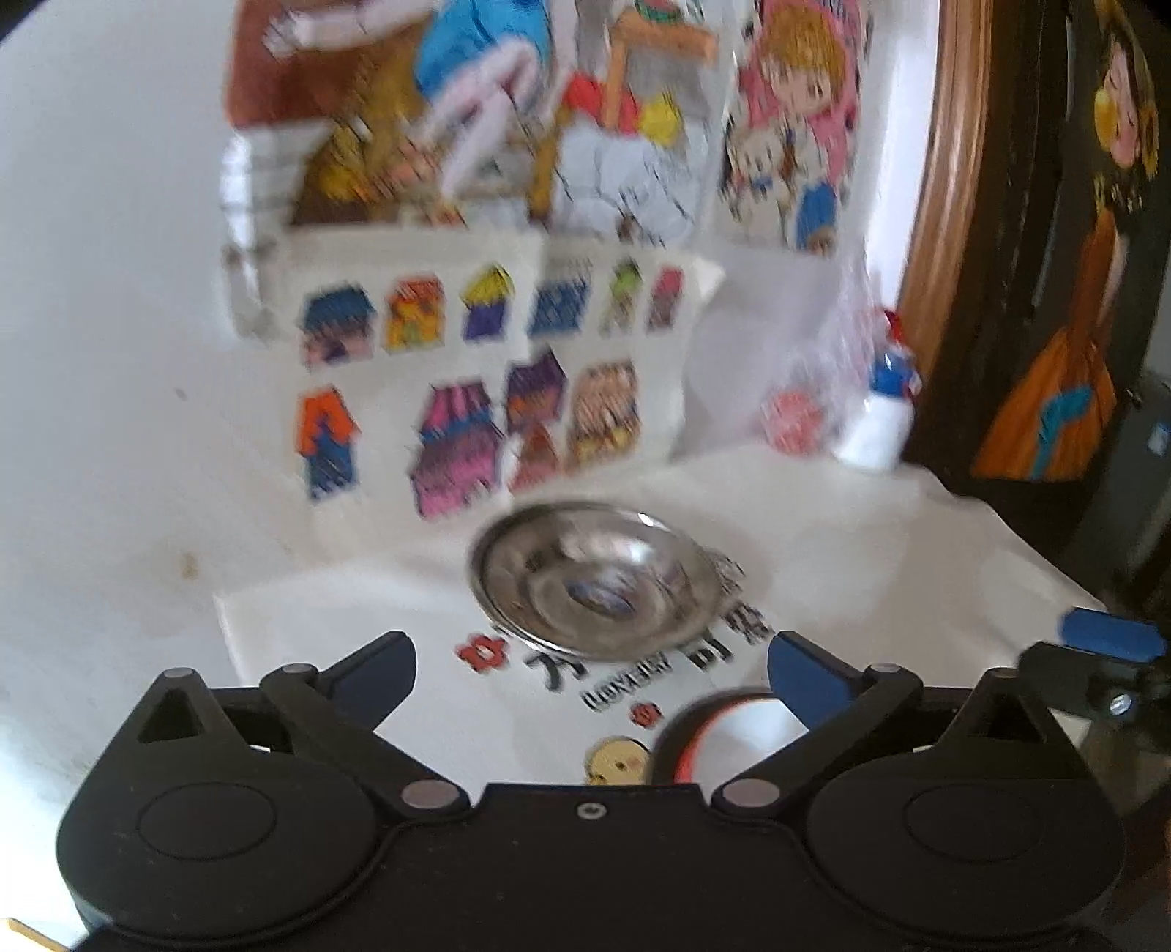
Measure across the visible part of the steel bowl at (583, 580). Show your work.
Actual size ≈ 16.6 cm
Opposite edges: (469, 567), (721, 595)
Apparent size = √((721 - 469)² + (595 - 567)²) = 254 px
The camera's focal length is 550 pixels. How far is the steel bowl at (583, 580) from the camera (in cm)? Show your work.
Distance from the camera = focal length · actual size / apparent size = 550 · 16.6 / 254 = 35.9 cm
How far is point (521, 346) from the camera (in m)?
0.391
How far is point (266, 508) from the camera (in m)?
0.326
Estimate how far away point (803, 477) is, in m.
0.581
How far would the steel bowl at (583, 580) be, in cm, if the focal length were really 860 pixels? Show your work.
Distance from the camera = focal length · actual size / apparent size = 860 · 16.6 / 254 = 56.2 cm
